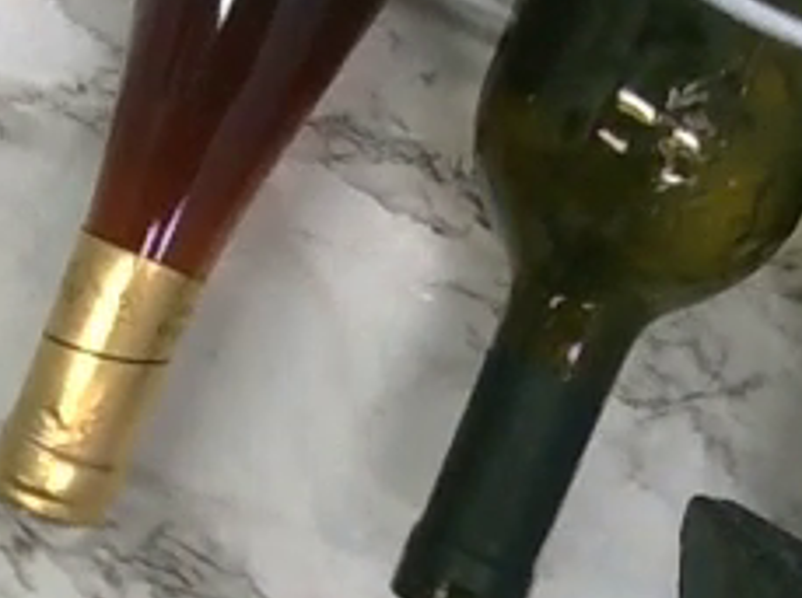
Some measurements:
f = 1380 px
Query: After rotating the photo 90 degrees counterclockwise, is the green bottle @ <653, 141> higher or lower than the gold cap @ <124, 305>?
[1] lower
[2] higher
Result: [2]
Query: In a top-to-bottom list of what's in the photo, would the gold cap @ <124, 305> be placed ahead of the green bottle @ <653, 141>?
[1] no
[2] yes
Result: [1]
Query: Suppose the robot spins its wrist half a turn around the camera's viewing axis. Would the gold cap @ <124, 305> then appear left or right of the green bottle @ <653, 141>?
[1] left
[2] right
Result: [2]
